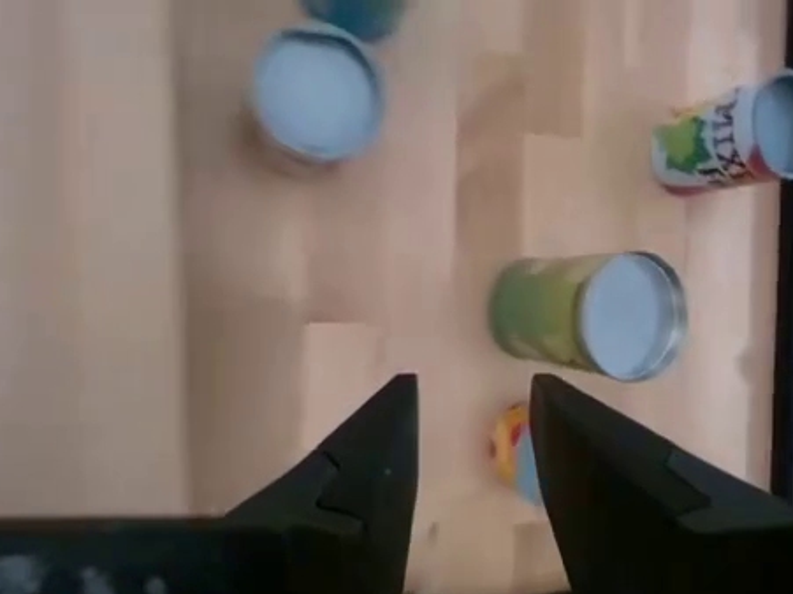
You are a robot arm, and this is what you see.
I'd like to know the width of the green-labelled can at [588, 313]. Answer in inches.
I'd estimate 2.3 inches.
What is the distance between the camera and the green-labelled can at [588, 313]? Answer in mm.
Somewhere near 276 millimeters.
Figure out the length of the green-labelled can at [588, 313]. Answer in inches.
I make the green-labelled can at [588, 313] about 4.5 inches.
